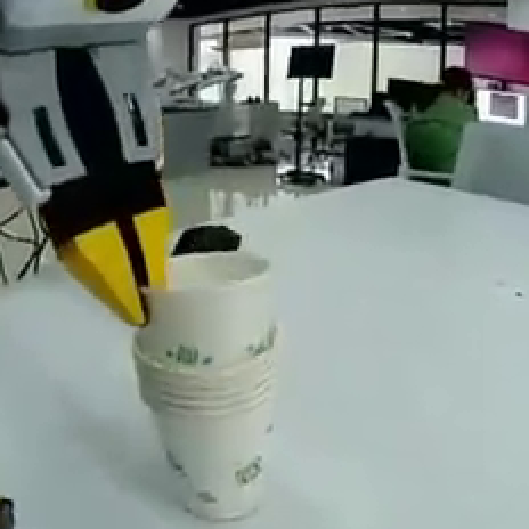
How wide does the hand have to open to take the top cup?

5.5 centimetres

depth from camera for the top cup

20.2 centimetres

